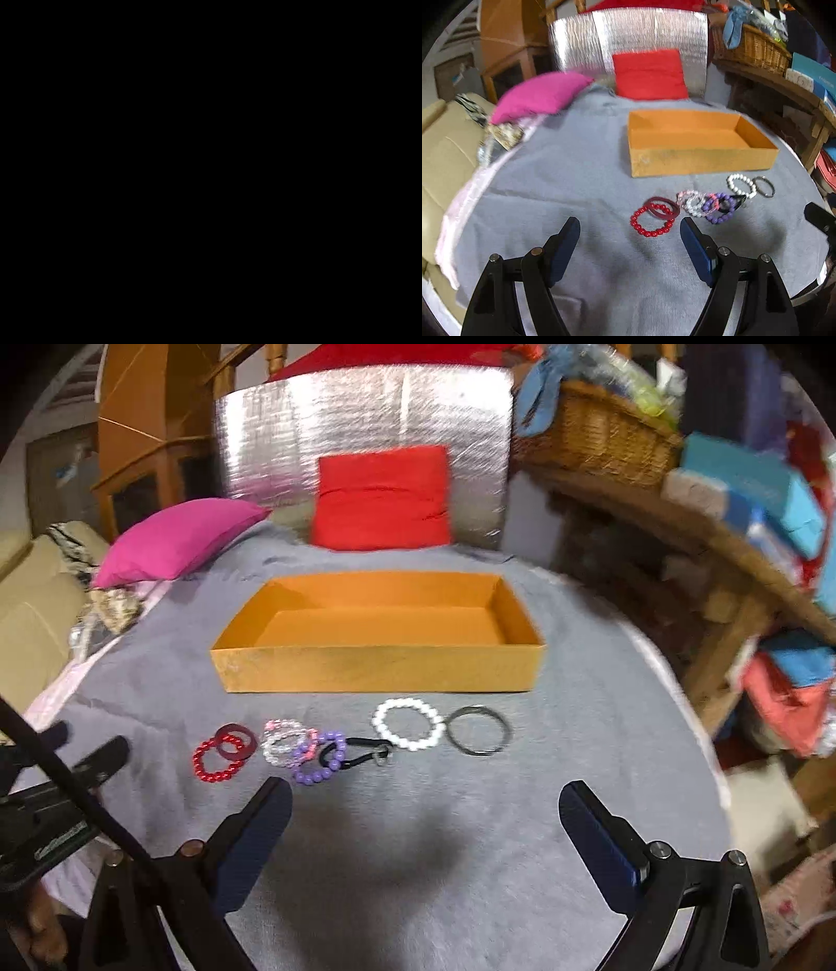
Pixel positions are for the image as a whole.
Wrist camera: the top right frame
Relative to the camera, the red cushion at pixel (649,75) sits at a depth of seventy-four centimetres.
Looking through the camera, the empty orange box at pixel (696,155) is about twenty-seven centimetres away.
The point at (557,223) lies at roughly twenty-four centimetres from the camera.
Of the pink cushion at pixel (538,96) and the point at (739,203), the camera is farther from the pink cushion at pixel (538,96).
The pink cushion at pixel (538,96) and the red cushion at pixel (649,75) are sixty centimetres apart.
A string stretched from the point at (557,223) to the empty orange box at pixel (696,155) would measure twenty-seven centimetres.
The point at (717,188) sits twenty-seven centimetres from the camera.
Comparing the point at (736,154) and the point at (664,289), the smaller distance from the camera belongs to the point at (664,289).
